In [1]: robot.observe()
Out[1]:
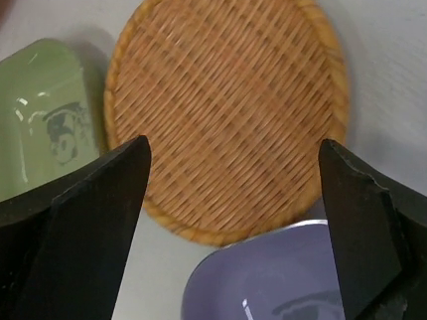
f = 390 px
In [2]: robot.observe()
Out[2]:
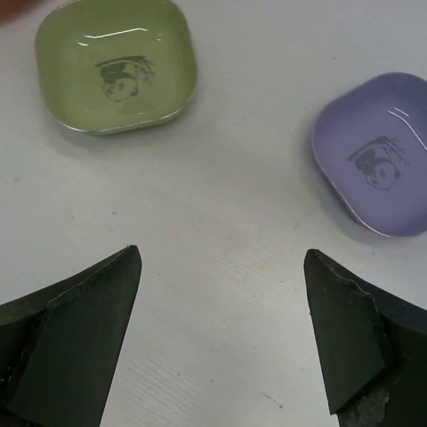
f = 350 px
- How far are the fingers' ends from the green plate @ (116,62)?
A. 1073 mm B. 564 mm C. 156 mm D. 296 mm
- D
